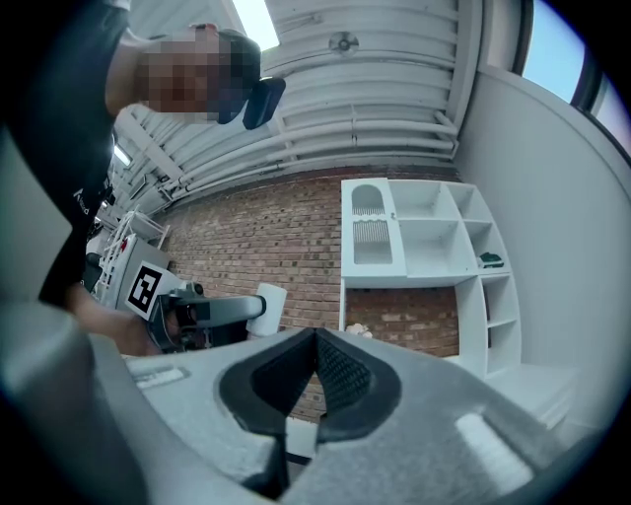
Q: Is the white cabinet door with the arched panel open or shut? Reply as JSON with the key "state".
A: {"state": "shut"}
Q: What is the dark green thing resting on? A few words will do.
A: A white shelf
Q: Compute the depth of the spot at (269,299) in camera coordinates. I need it in centimetres. Just the number.
A: 20
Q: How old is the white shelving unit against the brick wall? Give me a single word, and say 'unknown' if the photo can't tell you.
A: Unknown
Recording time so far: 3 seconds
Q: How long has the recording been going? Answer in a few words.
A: 3 seconds
